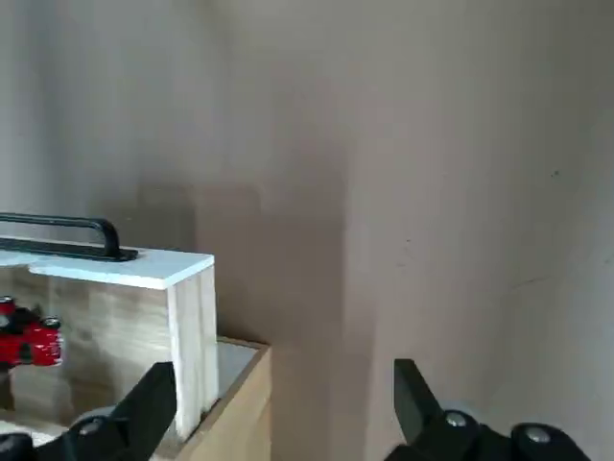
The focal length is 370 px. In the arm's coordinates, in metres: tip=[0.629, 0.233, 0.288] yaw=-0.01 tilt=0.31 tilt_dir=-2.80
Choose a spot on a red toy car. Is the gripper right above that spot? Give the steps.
Red toy car: at (31, 338)
Going straight down, the gripper lands at: (373, 226)
Error right in the picture: about -0.326 m
Error up in the picture: about -0.100 m
Picture right, in the arm's axes = (cos(yaw), sin(yaw)) = (cos(-0.01), sin(-0.01)) = (1.000, -0.010)
Picture up, in the arm's axes = (-sin(yaw), cos(yaw)) = (0.010, 1.000)
Move = error right * picture right + error up * picture up = -0.326 * (1.000, -0.010) + (-0.100) * (0.010, 1.000) = (-0.327, -0.097) m
Target = tip + move = (0.629, 0.233) + (-0.327, -0.097) = (0.302, 0.136) m
Length of the move = sqrt((-0.327)^2 + (-0.097)^2) = 0.341 m
Lined up (within 0.02 m)? 0.341 >= 0.02, so no
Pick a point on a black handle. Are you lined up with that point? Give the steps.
Black handle: at (111, 252)
Going straight down, the gripper lands at: (373, 226)
Error right in the picture: about -0.221 m
Error up in the picture: about -0.004 m
Picture right, in the arm's axes = (cos(yaw), sin(yaw)) = (cos(-0.01), sin(-0.01)) = (1.000, -0.010)
Picture up, in the arm's axes = (-sin(yaw), cos(yaw)) = (0.010, 1.000)
Move = error right * picture right + error up * picture up = -0.221 * (1.000, -0.010) + (-0.004) * (0.010, 1.000) = (-0.221, -0.002) m
Target = tip + move = (0.629, 0.233) + (-0.221, -0.002) = (0.408, 0.231) m
Length of the move = sqrt((-0.221)^2 + (-0.002)^2) = 0.221 m
Lined up (within 0.02 m)? 0.221 >= 0.02, so no
